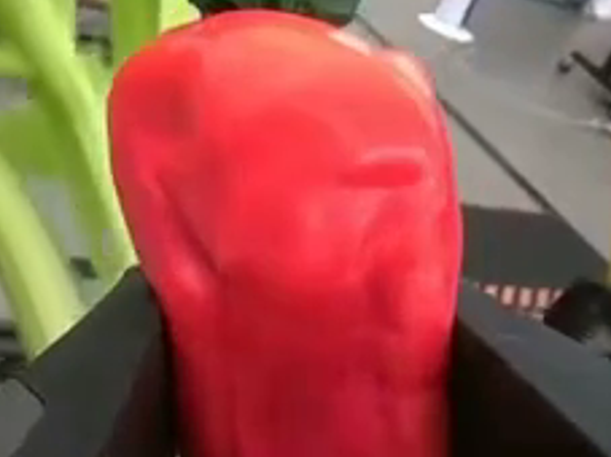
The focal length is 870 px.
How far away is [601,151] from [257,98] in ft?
13.504

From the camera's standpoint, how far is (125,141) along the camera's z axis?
94mm

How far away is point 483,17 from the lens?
5.240 meters

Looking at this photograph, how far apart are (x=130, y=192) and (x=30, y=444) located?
0.036m

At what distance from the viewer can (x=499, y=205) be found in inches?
119.30

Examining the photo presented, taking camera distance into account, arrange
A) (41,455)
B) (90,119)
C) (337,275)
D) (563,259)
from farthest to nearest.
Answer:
(563,259)
(90,119)
(337,275)
(41,455)

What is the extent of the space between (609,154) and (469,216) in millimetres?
1404

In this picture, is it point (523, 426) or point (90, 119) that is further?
point (90, 119)

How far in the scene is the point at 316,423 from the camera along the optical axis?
87 mm

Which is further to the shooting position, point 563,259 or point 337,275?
point 563,259

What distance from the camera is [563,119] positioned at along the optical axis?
4164 millimetres

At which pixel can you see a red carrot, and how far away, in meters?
(278,208), 0.085 meters

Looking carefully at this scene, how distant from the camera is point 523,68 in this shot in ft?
15.196

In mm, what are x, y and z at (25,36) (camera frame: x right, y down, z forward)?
(-60, -41, 178)

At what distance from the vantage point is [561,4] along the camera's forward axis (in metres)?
5.899

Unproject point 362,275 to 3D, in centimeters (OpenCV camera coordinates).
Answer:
(0.5, 0.4, 8.5)

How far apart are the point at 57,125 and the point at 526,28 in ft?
17.963

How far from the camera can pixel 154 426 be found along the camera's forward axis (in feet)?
0.285
